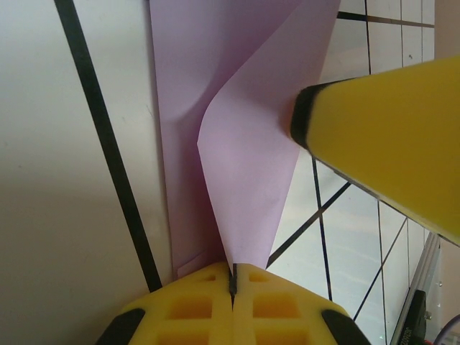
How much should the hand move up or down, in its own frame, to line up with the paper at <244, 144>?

3.8 cm up

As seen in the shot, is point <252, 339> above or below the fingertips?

below

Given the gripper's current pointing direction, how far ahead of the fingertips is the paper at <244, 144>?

2.5 cm

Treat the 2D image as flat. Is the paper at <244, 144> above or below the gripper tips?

above

